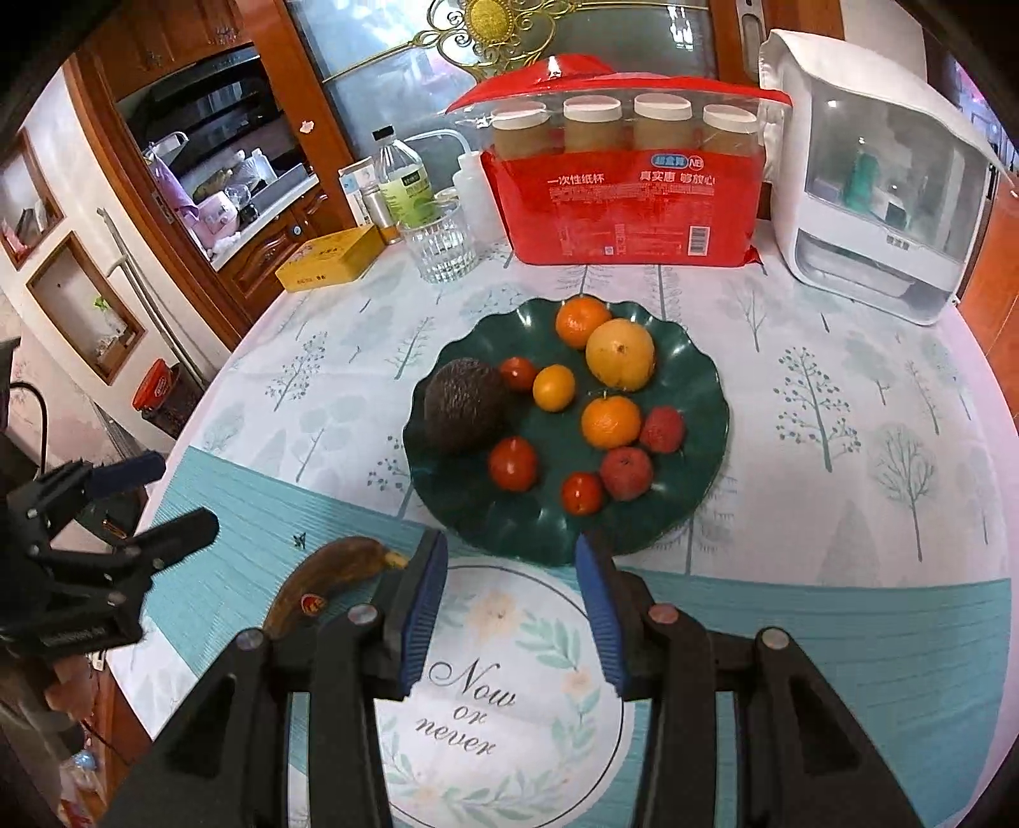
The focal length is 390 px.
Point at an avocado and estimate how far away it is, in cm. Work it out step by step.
Position in the image: (465, 395)
Opposite edges: (466, 357), (466, 451)
Size in the image = 451 - 357 = 94 px
Physical size ~ 6.7 cm
Distance = focal length * physical size / size in the image = 390 * 6.7 / 94 = 27.8 cm
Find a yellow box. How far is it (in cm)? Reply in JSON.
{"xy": [337, 256], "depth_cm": 49.5}
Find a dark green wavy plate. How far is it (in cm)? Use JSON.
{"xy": [507, 524], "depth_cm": 25.3}
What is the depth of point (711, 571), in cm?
21.4
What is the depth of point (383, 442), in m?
0.33
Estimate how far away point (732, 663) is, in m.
0.06
